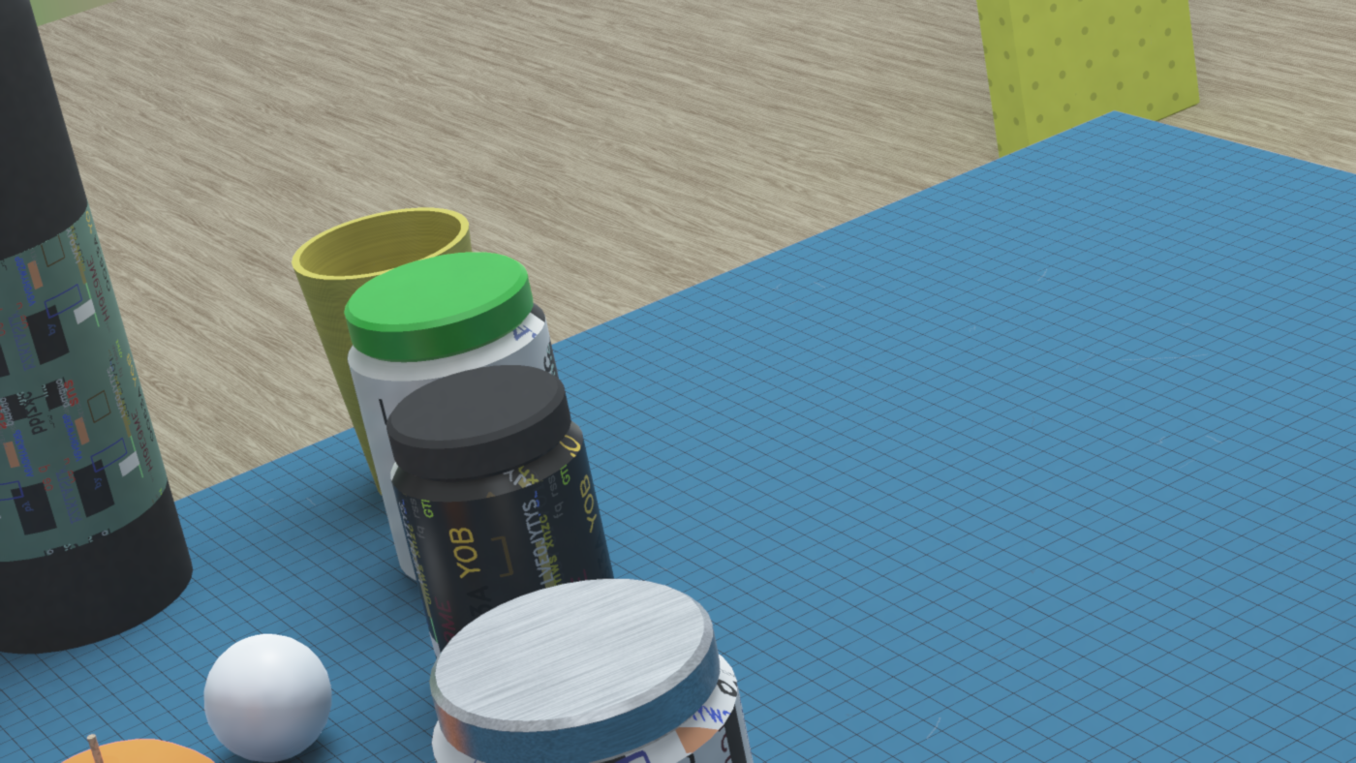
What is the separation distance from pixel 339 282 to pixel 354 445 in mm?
128

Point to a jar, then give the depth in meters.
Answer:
(493, 493), 0.897 meters

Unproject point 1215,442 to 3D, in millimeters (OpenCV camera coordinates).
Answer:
(199, 22, 1029)

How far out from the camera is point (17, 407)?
1.01 metres

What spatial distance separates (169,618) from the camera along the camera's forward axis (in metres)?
1.05

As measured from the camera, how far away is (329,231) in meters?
1.11

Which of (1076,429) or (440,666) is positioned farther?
(1076,429)

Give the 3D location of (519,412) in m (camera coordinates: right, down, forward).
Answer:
(-0.052, 0.010, 0.903)

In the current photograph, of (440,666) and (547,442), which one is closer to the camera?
(440,666)

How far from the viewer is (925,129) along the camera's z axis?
4043mm

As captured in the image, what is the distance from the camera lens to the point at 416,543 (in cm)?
91.8

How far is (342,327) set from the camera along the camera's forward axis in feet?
3.52

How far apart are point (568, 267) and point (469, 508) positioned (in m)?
2.91

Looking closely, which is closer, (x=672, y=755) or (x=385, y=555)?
(x=672, y=755)

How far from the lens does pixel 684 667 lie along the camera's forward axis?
0.71 metres

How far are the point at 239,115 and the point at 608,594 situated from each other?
13.418 feet

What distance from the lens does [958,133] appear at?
13.129 feet

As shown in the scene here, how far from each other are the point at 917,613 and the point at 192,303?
309.3 centimetres
